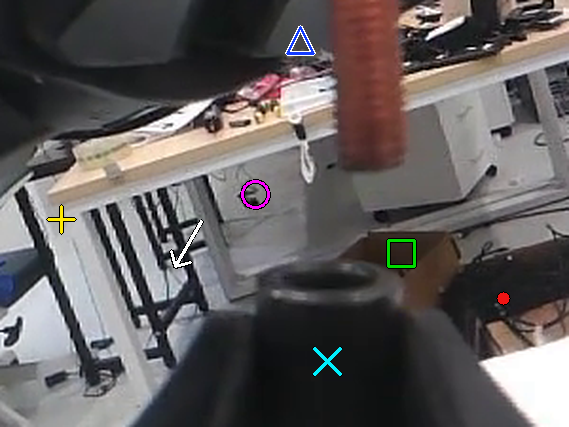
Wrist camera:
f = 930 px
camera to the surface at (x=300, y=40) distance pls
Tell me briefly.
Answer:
The surface at (x=300, y=40) sits 0.18 m from the camera.
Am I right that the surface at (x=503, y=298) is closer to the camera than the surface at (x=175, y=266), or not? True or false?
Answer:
true
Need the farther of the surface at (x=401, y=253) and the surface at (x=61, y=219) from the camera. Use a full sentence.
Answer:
Comparing the surface at (x=401, y=253) with the surface at (x=61, y=219), the object at greater depth is the surface at (x=401, y=253).
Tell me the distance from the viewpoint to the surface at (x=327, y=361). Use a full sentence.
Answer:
The estimated depth of the surface at (x=327, y=361) from the camera is 0.11 m.
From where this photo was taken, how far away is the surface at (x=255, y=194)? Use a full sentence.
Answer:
The z-distance from the camera to the surface at (x=255, y=194) is 3.72 m.
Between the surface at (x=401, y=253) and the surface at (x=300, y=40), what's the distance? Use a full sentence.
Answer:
Measured in 3D, the distance from the surface at (x=401, y=253) to the surface at (x=300, y=40) is 2.14 m.
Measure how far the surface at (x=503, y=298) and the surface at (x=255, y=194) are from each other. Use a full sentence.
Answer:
Taking depth into account, the surface at (x=503, y=298) and the surface at (x=255, y=194) are 1.82 m apart.
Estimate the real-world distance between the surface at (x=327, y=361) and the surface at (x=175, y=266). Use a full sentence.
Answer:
In the real scene, the surface at (x=327, y=361) and the surface at (x=175, y=266) are separated by 3.18 m, point to point.
